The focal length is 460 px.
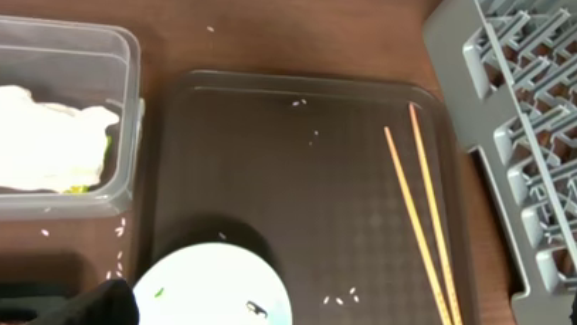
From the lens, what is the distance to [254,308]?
0.39 meters

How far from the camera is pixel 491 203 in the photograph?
457mm

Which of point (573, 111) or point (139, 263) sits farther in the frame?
point (573, 111)

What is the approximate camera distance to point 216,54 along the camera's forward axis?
46.6 centimetres

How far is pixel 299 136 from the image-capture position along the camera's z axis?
448 mm

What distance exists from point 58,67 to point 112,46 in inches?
2.28

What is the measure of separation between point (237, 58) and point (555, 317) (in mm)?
379

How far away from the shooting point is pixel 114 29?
1.149 ft

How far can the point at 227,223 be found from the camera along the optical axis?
0.41 m

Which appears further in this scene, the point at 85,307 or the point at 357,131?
the point at 357,131

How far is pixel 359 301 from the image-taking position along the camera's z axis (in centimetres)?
40.8

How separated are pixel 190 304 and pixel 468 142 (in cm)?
30.2

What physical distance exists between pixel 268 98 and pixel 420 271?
0.720ft

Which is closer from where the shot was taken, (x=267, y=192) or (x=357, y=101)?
(x=267, y=192)

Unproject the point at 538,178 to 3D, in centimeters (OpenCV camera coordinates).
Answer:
(22.1, 1.4, 38.3)

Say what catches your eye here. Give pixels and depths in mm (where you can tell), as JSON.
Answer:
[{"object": "wrappers", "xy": [14, 139], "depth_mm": 376}, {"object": "clear tub", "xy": [128, 41]}]

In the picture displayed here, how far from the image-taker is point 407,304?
1.351 feet

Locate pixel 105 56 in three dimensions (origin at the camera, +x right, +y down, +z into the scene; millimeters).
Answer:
(-139, -82, 373)
